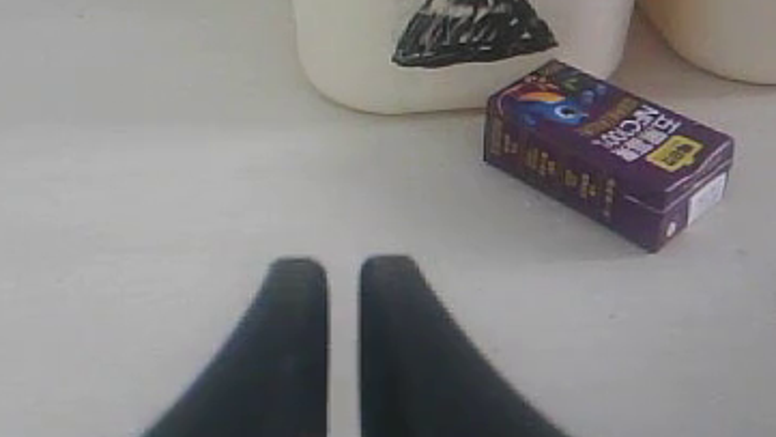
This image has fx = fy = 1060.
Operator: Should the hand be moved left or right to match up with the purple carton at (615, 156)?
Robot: right
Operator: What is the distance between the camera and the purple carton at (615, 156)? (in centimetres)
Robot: ~39.9cm
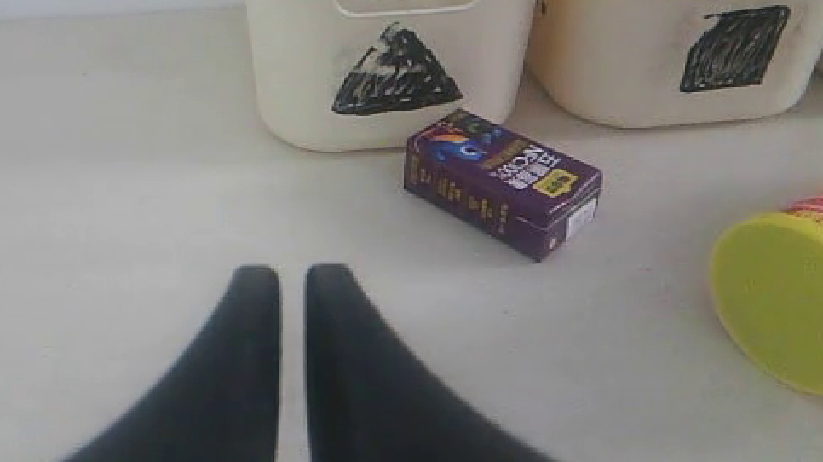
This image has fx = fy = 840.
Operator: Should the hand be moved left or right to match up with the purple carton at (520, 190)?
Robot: right
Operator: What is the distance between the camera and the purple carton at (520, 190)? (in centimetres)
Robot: ~39.5cm
